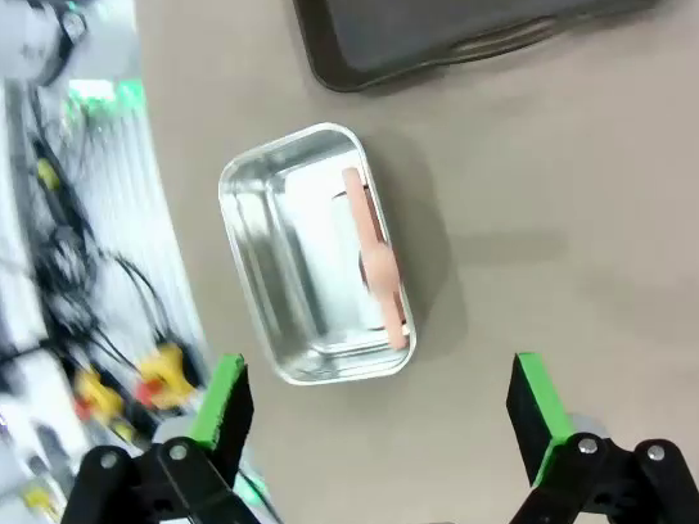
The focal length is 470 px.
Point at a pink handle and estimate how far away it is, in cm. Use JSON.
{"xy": [378, 261], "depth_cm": 31.5}
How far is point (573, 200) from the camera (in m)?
0.325
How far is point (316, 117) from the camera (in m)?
0.380
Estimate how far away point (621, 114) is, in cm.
30.3
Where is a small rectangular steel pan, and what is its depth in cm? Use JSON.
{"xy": [314, 253], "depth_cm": 40.0}
